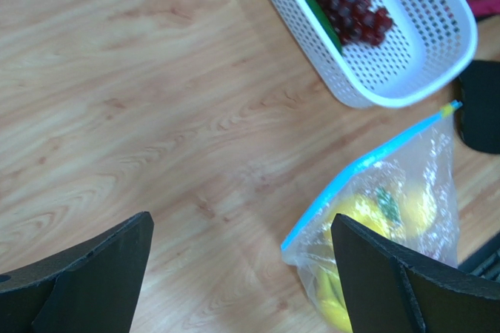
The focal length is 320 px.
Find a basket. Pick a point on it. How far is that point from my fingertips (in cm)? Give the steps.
Where the fingertips would meet: at (242, 220), depth ≈ 14.9 cm
Basket: at (387, 75), depth ≈ 51.3 cm
Forward = object depth − fingertip depth = 51.3 − 14.9 = 36.4 cm
Right of the fingertips ≈ 23.1 cm
Down from the fingertips ≈ -18.8 cm
Distance = √(forward² + right² + down²) = √(36.4² + 23.1² + (-18.8)²) = 47.0 cm
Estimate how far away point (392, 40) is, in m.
0.52
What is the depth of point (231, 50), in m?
0.46
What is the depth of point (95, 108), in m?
0.41
